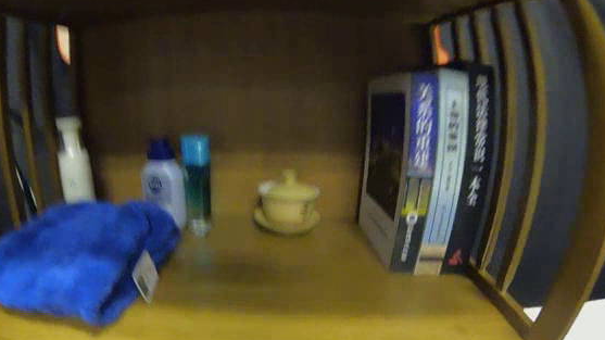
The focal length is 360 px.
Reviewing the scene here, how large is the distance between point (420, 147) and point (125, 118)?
438 mm

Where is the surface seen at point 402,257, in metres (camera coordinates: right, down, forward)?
(0.118, 0.106, 0.386)

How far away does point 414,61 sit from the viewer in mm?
532

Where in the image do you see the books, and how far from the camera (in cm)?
(432, 168), 36.7 cm

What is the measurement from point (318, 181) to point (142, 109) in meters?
0.306

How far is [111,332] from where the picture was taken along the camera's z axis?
231mm

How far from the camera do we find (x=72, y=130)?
1.367 ft

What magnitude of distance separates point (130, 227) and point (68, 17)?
396 millimetres

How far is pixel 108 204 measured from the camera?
1.243ft

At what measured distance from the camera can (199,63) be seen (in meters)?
0.515

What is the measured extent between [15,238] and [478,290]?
0.512 metres

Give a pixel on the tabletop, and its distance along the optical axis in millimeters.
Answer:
(280, 304), 306 millimeters

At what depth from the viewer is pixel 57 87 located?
42.8cm

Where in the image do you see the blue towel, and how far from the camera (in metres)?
(74, 259), 0.253 metres

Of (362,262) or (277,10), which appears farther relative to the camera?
(277,10)

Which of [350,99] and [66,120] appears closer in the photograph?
[66,120]

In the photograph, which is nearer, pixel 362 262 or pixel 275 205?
pixel 362 262

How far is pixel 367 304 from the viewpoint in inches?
12.47

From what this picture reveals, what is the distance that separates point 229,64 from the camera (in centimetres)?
51.9

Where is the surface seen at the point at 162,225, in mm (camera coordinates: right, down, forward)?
(-146, 64, 348)
